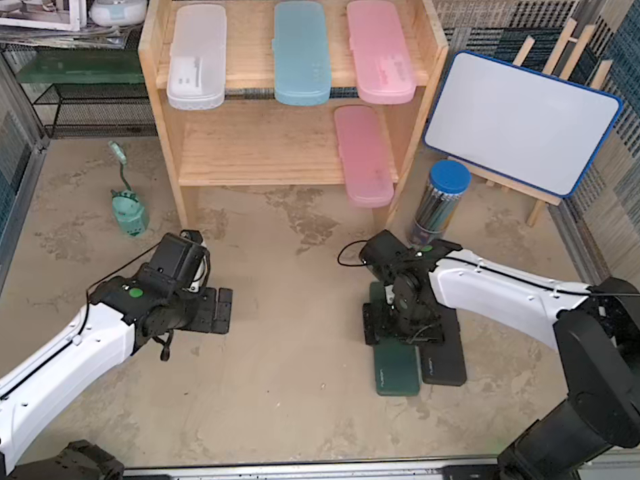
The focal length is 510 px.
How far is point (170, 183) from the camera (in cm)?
86.3
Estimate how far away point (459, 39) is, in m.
1.099
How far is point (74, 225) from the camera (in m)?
1.074
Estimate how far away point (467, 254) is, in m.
0.638
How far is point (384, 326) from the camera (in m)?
0.805
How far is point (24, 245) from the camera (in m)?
1.040
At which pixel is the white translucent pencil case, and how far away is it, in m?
(198, 55), 0.702 m
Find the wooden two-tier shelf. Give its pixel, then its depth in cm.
(274, 93), 66.5 cm
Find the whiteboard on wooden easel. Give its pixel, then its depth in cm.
(477, 106), 95.2 cm
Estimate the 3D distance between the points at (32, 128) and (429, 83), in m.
0.934
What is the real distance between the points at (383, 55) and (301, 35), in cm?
12.3
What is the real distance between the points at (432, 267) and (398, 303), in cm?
13.1
